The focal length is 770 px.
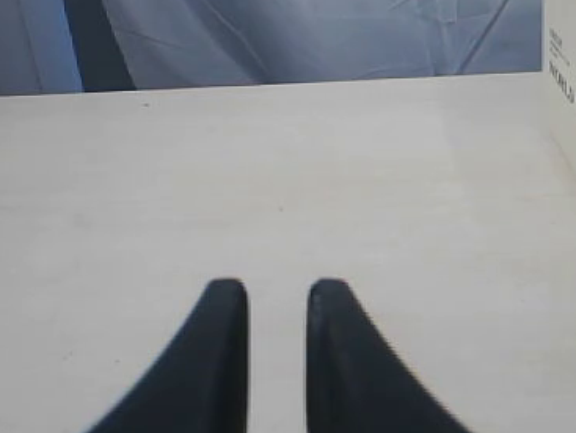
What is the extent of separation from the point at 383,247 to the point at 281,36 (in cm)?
45.3

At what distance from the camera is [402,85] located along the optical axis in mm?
668

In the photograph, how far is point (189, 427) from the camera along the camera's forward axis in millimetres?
79

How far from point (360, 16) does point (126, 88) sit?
0.37 meters

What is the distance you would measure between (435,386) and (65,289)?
0.725 ft

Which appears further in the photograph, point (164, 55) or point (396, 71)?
point (164, 55)

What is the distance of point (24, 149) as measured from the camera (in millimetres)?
620

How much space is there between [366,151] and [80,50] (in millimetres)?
607

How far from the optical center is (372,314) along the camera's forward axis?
0.42 m

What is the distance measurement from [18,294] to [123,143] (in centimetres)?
18.6

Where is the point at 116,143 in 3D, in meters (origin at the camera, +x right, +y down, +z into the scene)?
(-0.138, -0.058, 0.616)

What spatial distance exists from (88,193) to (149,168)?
0.05 metres

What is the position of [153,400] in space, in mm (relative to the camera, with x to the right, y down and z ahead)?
(-14, 19, 84)

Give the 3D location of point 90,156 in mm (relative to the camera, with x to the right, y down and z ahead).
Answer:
(-155, -47, 601)

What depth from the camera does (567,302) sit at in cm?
42.1

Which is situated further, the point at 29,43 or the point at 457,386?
the point at 29,43

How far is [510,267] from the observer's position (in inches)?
17.65

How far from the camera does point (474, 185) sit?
52.1 centimetres

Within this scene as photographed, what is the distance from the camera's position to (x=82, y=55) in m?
1.04

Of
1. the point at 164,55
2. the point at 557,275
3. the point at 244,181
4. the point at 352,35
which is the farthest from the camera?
the point at 164,55

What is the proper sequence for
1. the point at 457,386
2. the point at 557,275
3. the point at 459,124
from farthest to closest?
the point at 459,124 > the point at 557,275 > the point at 457,386

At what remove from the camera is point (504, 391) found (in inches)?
14.71

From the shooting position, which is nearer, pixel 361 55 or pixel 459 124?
pixel 459 124
